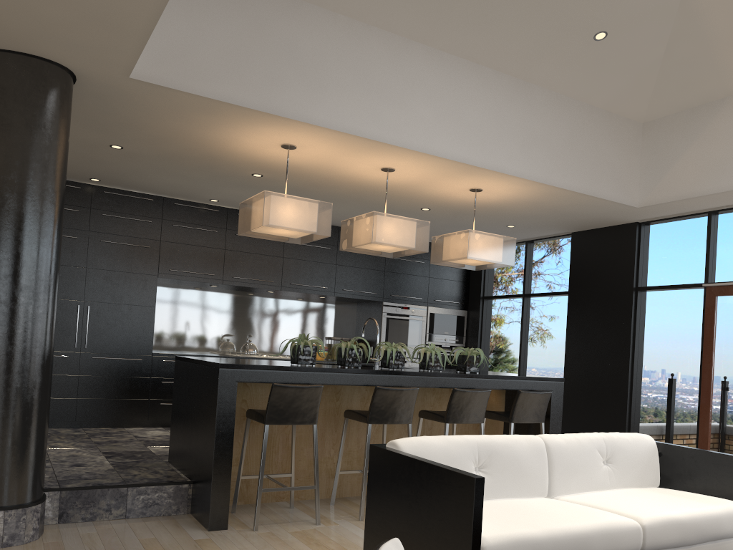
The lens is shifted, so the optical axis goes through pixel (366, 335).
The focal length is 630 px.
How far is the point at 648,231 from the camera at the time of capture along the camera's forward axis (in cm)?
667

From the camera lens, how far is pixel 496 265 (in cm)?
588

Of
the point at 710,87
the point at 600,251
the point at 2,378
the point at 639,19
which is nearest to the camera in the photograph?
the point at 2,378

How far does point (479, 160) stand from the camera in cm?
510

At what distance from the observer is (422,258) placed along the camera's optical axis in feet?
28.2

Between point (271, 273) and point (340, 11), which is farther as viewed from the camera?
point (271, 273)

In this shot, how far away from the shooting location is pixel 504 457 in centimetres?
329

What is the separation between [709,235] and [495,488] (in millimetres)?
4195

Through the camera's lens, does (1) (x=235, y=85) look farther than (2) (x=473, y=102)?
No

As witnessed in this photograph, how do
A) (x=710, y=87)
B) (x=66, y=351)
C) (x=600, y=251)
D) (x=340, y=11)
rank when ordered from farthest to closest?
(x=600, y=251) > (x=66, y=351) > (x=710, y=87) > (x=340, y=11)

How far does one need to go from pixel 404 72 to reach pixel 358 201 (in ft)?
6.42

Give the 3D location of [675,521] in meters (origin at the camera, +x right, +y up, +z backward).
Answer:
(1.49, -0.90, -3.05)

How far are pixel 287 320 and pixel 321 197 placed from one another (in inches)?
91.0

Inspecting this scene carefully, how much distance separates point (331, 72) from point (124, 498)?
3.22m

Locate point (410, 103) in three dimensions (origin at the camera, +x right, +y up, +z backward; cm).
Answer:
(33, 174, -475)

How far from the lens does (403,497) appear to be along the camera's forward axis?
2.86m

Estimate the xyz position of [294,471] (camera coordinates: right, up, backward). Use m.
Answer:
(-0.56, -1.06, -4.93)

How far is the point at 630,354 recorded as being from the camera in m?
6.66

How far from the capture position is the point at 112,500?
4.12 m

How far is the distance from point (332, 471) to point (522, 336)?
3.93 metres

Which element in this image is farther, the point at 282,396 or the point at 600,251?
the point at 600,251

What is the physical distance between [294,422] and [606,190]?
3697 millimetres

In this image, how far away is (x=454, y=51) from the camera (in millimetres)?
4906
